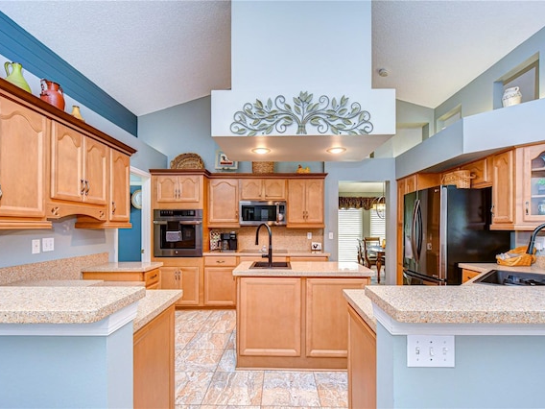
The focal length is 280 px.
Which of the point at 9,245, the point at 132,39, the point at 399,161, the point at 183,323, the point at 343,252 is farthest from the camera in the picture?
the point at 343,252

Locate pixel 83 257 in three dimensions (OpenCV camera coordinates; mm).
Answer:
(-1984, 561, 2952)

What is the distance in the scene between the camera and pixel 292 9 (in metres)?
2.38

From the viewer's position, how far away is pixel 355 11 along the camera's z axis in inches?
94.0

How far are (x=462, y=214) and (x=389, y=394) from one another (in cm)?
277

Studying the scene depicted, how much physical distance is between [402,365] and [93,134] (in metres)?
2.89

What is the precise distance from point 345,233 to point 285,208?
4.40 metres

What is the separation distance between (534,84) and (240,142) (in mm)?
3551

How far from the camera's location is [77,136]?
2357mm

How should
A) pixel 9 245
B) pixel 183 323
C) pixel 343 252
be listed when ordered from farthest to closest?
pixel 343 252 > pixel 183 323 > pixel 9 245

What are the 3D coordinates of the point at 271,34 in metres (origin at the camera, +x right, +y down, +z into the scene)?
(-0.01, -1.44, 2.39)

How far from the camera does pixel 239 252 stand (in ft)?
15.4

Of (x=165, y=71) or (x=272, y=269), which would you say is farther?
(x=165, y=71)

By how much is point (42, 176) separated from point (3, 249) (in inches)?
25.0

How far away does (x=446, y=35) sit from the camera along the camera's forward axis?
3.21 metres

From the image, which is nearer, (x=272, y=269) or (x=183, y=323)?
(x=272, y=269)

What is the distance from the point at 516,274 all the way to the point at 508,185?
0.86 metres

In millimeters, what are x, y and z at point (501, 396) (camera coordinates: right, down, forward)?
(750, 628, 933)

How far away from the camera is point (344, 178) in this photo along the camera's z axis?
16.6ft

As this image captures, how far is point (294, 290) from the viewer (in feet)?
8.48

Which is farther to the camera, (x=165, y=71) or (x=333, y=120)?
(x=165, y=71)

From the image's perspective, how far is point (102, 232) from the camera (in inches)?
130

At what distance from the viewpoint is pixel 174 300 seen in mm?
1576
